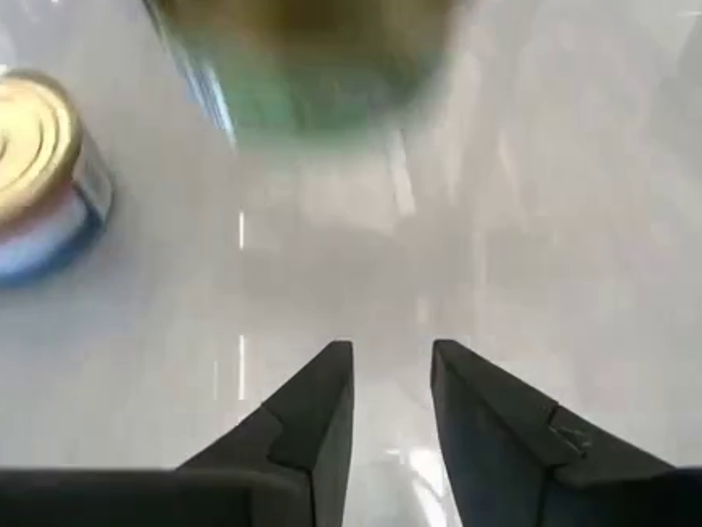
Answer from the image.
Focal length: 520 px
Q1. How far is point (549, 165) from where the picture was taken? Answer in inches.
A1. Approximately 9.7 in.

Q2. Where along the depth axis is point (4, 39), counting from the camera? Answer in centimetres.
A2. Approximately 30.4 cm.

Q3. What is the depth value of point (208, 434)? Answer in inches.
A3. Approximately 7.4 in.

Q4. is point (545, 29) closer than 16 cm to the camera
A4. No.

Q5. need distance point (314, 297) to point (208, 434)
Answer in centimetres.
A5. Approximately 6.6 cm.

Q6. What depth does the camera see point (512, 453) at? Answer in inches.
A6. Approximately 2.6 in.

